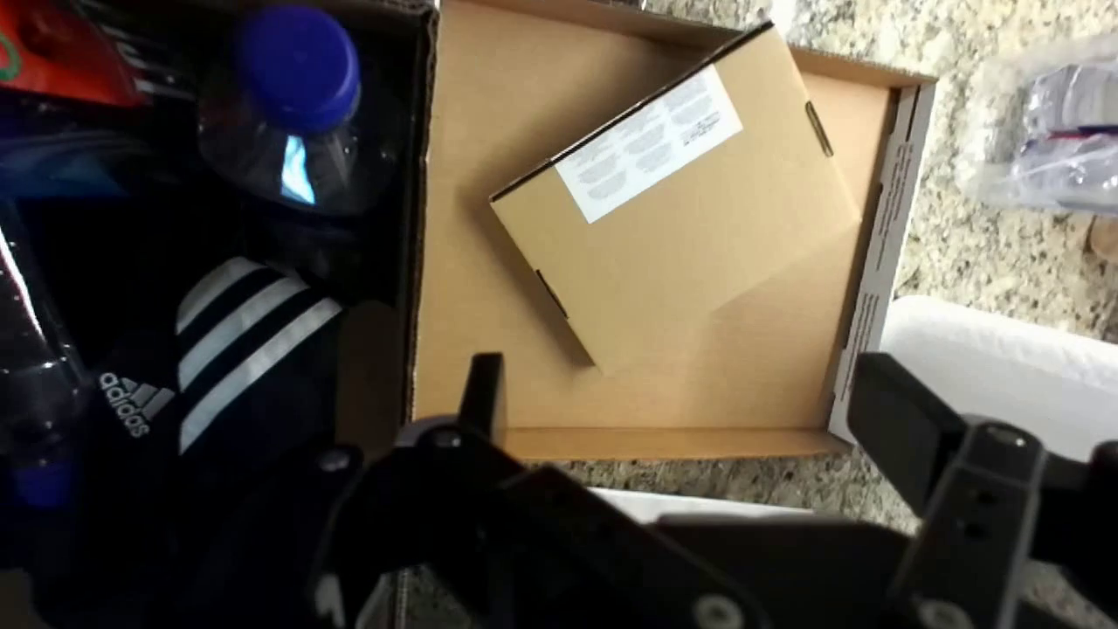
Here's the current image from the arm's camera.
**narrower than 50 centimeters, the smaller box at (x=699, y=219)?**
Yes.

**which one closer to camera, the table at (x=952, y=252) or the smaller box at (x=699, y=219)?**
The closer one is the smaller box.

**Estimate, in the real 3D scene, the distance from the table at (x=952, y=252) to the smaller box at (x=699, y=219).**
Around 306 millimeters.

